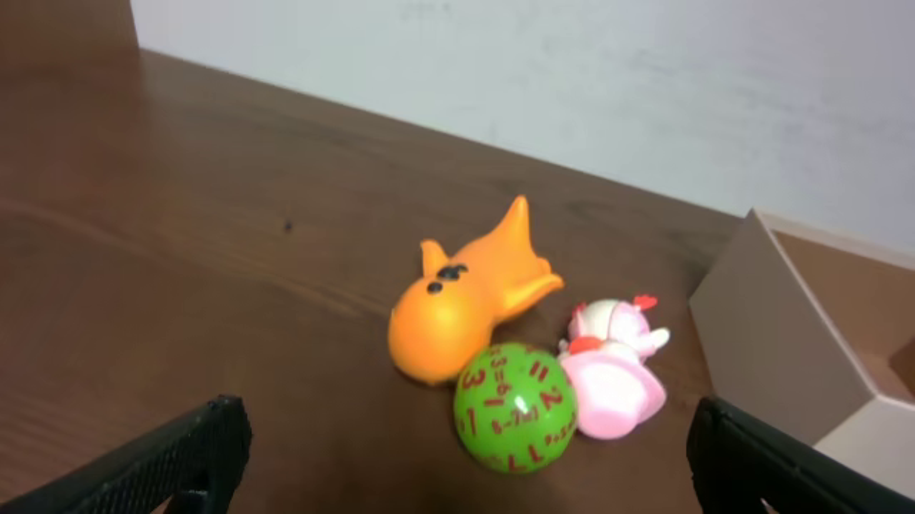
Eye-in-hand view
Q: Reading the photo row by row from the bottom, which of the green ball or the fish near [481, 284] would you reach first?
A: the green ball
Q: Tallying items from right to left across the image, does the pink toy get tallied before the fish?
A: yes
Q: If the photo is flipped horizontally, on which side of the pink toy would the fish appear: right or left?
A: right
